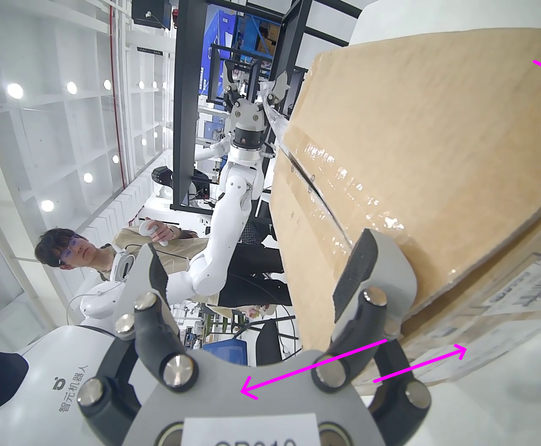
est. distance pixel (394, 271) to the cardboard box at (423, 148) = 2.5 in
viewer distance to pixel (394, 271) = 3.1 in
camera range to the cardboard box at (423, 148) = 3.8 in
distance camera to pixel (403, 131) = 4.3 in
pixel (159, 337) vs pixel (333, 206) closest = pixel (159, 337)
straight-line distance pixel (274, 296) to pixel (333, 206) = 32.4 in
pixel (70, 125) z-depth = 139.4 in
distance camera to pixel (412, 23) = 11.9 in
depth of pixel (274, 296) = 35.7 in
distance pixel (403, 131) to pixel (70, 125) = 210.7 in
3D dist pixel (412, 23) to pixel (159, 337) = 20.4 in
